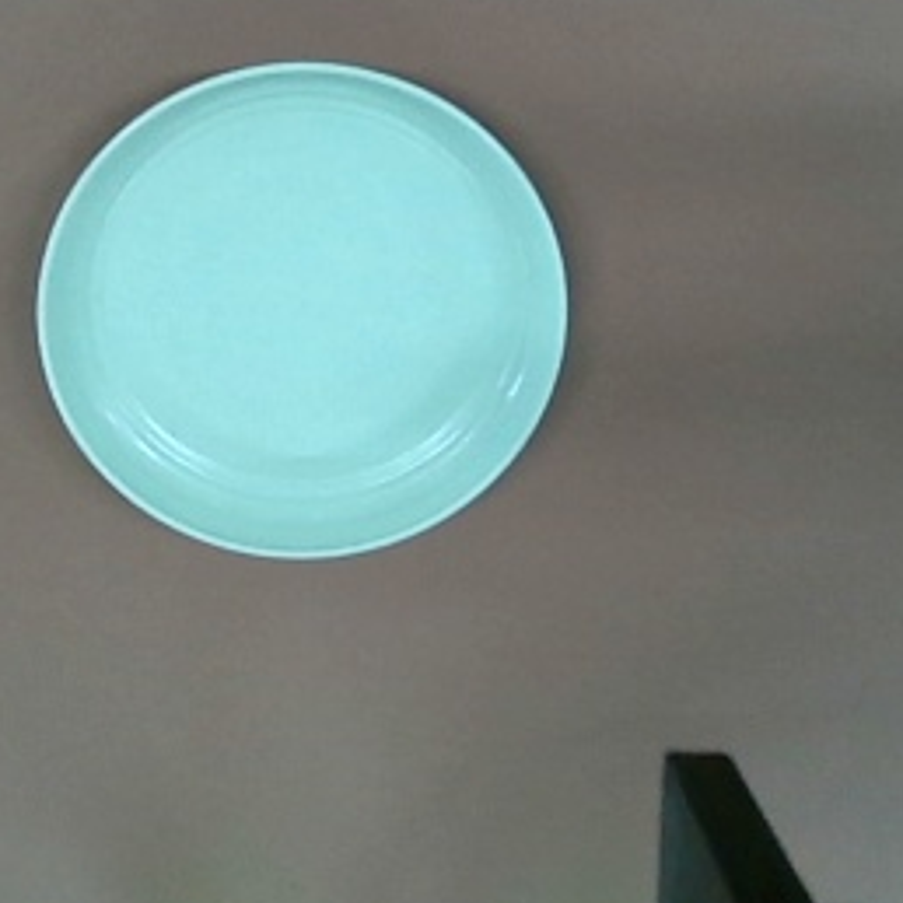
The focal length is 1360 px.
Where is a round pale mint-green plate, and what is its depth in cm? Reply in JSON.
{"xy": [306, 281], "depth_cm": 52.6}
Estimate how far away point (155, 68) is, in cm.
50.0
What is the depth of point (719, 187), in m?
0.52
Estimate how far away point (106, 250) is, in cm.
51.3
